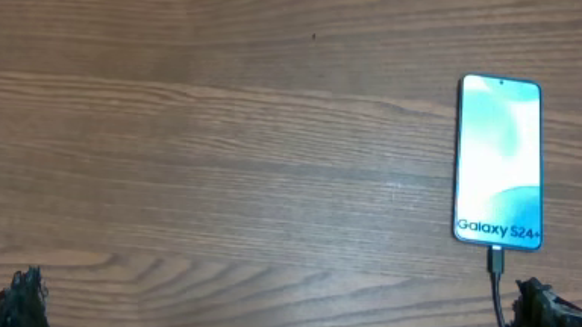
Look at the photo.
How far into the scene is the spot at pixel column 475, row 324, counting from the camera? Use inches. About 16.3 inches.
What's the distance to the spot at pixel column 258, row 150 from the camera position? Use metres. Close to 0.448 metres.
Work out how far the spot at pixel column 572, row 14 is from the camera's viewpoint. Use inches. Depth: 19.4 inches.
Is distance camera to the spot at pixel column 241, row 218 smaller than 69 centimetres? Yep.
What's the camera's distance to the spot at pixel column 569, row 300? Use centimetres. About 42.2 centimetres.
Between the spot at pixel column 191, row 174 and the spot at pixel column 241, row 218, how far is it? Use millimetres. That's roughly 60 millimetres.
